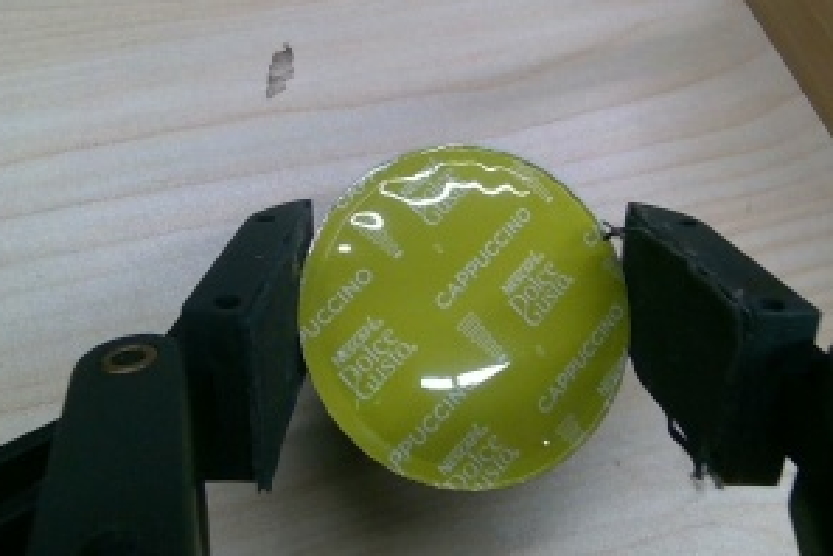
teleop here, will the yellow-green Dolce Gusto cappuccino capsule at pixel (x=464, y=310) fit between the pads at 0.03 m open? no
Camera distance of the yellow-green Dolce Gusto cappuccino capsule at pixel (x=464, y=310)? The camera is 0.084 m from the yellow-green Dolce Gusto cappuccino capsule at pixel (x=464, y=310).
